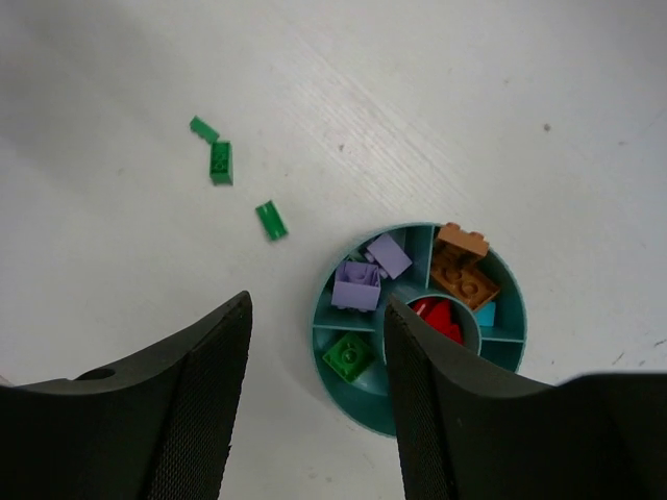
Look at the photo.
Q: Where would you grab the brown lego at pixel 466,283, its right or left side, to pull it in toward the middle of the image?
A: left
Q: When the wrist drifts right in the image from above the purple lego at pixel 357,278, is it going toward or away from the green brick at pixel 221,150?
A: away from
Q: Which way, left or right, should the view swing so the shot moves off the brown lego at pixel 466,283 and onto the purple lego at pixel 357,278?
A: left
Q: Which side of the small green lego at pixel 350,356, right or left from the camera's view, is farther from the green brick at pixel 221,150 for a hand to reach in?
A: right
